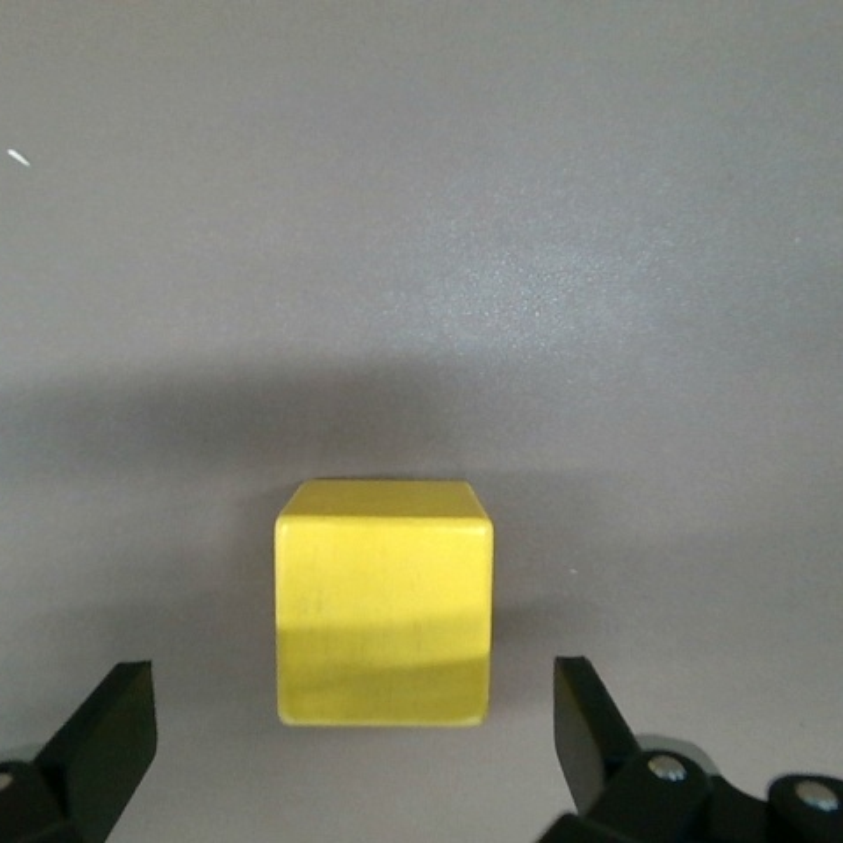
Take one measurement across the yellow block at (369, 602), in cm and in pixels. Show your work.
Physical size ≈ 5.0 cm
Edges: (276, 602), (490, 602)
Size in pixels = 490 - 276 = 214 px
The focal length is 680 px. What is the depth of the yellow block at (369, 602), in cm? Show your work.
Distance = focal length · physical size / size in pixels = 680 · 5.0 / 214 = 15.9 cm
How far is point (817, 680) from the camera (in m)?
0.205
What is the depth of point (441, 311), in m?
0.194
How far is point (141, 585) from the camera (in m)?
0.202
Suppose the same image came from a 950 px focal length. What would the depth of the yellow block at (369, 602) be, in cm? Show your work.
Distance = focal length · physical size / size in pixels = 950 · 5.0 / 214 = 22.2 cm
